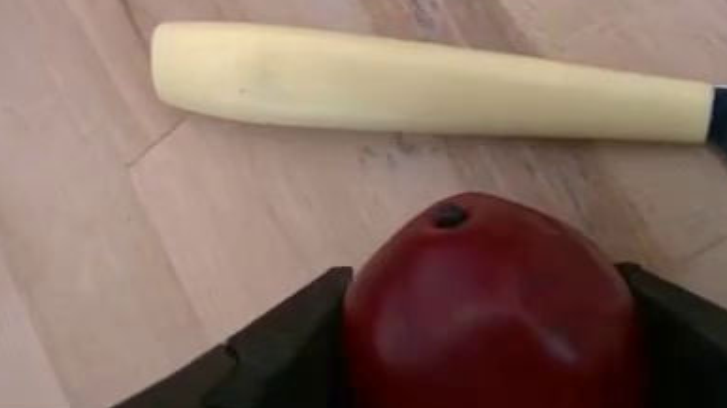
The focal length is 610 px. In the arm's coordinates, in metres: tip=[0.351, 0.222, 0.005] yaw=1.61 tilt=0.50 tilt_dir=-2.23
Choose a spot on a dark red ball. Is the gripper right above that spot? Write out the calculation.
Dark red ball: pixel (495, 344)
Where the gripper would land: (479, 290)
Error right in the image ≈ 0.012 m
Error up in the image ≈ 0.001 m
Image right, in the arm's axes = (cos(yaw), sin(yaw)) = (cos(1.61), sin(1.61)) = (-0.039, 0.999)
Image up, in the arm's axes = (-sin(yaw), cos(yaw)) = (-0.999, -0.039)
Move = error right · image right + error up · image up = 0.012 · (-0.039, 0.999) + 0.001 · (-0.999, -0.039) = (-0.001, 0.012) m
Target = tip + move = (0.351, 0.222) + (-0.001, 0.012) = (0.350, 0.234) m
Length of the move = √((-0.001)² + 0.012²) = 0.012 m
Lined up (within 0.02 m)? 0.012 < 0.02, so yes
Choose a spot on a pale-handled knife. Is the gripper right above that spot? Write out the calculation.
Pale-handled knife: pixel (418, 82)
Where the gripper would land: (479, 290)
Error right in the image ≈ -0.011 m
Error up in the image ≈ 0.036 m
Image right, in the arm's axes = (cos(yaw), sin(yaw)) = (cos(1.61), sin(1.61)) = (-0.039, 0.999)
Image up, in the arm's axes = (-sin(yaw), cos(yaw)) = (-0.999, -0.039)
Move = error right · image right + error up · image up = -0.011 · (-0.039, 0.999) + 0.036 · (-0.999, -0.039) = (-0.036, -0.012) m
Target = tip + move = (0.351, 0.222) + (-0.036, -0.012) = (0.315, 0.210) m
Length of the move = √((-0.036)² + (-0.012)²) = 0.038 m
Lined up (within 0.02 m)? 0.038 ≥ 0.02, so no
